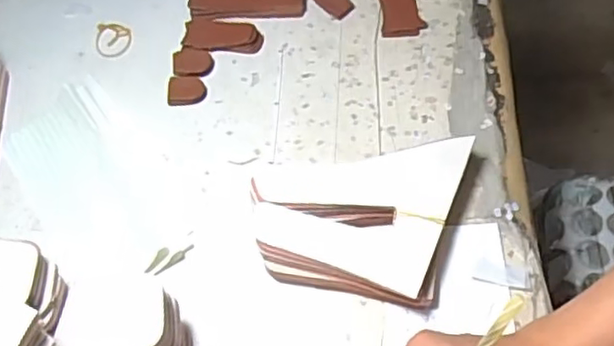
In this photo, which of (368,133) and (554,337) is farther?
(368,133)

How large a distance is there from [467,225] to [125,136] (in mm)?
324

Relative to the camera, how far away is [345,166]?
544 millimetres

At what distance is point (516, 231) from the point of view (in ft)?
1.725

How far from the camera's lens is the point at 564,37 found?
179.4 centimetres

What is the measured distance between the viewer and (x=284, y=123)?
603 mm

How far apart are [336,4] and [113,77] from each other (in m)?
0.248

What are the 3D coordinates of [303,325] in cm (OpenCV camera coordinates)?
(-0.3, 12.2, 50.1)

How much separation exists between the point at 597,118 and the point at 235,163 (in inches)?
52.06

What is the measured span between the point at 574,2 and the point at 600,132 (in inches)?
19.03

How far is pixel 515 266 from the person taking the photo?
510 mm

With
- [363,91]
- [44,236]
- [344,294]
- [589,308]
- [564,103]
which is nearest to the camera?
[589,308]

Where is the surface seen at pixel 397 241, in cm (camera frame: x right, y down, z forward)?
(7.2, 5.4, 49.3)

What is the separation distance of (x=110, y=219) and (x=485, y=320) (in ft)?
1.081

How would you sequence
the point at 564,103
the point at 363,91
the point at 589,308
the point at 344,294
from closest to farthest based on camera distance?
the point at 589,308, the point at 344,294, the point at 363,91, the point at 564,103

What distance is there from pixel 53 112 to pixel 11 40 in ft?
0.449

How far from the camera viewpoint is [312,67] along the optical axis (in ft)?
2.092

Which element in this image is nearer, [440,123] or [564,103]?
[440,123]

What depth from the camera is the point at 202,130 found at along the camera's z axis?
0.604 metres

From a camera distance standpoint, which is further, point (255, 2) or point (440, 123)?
point (255, 2)

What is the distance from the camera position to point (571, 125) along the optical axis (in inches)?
63.36

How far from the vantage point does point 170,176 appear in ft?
1.881

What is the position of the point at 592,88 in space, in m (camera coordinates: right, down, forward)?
(0.760, -0.224, 1.667)
